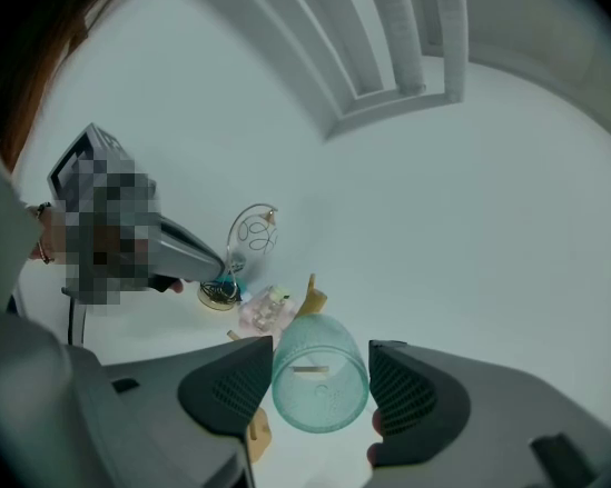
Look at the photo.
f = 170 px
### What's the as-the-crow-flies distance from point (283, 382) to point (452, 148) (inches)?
30.5 in

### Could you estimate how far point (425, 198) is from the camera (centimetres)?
46.0 cm

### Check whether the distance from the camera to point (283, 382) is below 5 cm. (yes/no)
No

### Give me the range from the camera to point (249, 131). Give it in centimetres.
53.0 cm

